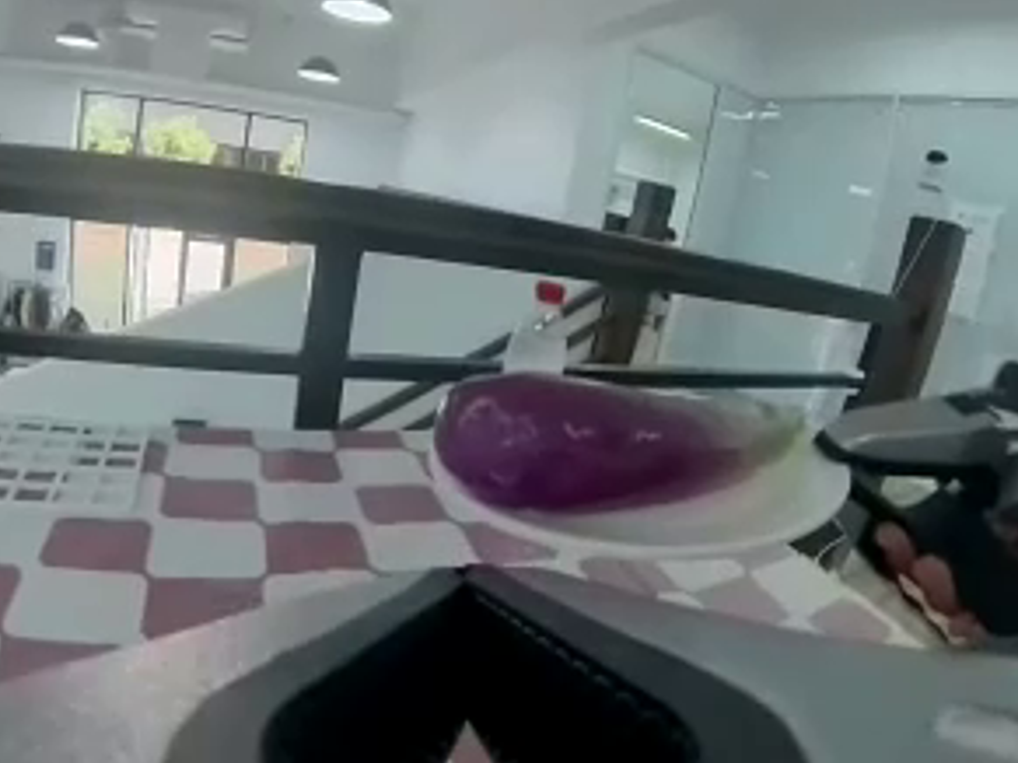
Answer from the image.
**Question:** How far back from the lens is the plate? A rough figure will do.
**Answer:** Close to 17 cm.

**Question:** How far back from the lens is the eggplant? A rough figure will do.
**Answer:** Close to 15 cm.

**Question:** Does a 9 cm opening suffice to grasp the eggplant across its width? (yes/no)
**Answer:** yes

